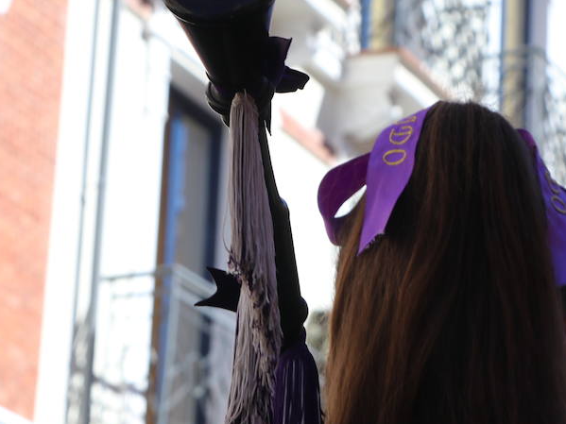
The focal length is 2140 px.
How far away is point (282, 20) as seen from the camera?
42.7 ft

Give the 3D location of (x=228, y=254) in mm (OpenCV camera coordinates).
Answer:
(-52, 40, 2040)

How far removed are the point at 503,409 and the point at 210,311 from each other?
32.4 ft

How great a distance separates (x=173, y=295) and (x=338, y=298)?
906 cm

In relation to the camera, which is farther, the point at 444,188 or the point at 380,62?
the point at 380,62

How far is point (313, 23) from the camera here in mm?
12887

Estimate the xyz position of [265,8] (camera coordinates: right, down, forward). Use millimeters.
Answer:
(-15, -182, 1917)

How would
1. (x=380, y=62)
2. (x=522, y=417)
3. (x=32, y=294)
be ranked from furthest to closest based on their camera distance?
(x=380, y=62) > (x=32, y=294) > (x=522, y=417)

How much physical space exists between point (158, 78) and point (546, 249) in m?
9.89

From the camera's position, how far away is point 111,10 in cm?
1153

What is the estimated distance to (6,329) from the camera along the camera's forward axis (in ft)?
34.6

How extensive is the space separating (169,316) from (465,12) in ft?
14.6

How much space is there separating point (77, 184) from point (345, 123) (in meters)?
2.97

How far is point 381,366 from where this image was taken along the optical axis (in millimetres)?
2049

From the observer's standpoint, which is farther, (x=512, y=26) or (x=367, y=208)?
(x=512, y=26)

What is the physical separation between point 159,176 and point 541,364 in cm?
1000

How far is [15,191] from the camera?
1069 cm

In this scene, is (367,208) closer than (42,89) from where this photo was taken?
Yes

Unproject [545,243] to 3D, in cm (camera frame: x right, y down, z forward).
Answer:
(26, 3, 210)

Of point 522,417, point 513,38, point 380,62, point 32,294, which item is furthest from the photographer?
point 513,38

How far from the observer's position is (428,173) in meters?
2.15

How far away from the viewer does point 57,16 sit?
36.6 ft

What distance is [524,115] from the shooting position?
624 inches
